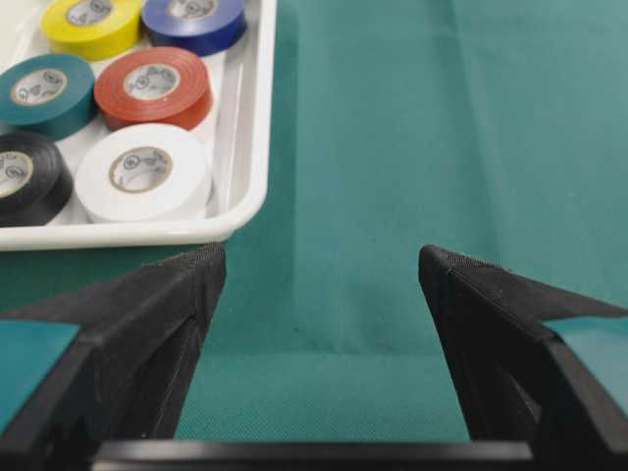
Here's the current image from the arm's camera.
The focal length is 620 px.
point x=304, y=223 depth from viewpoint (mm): 360
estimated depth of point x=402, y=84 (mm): 428
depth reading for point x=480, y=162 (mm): 381
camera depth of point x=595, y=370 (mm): 87
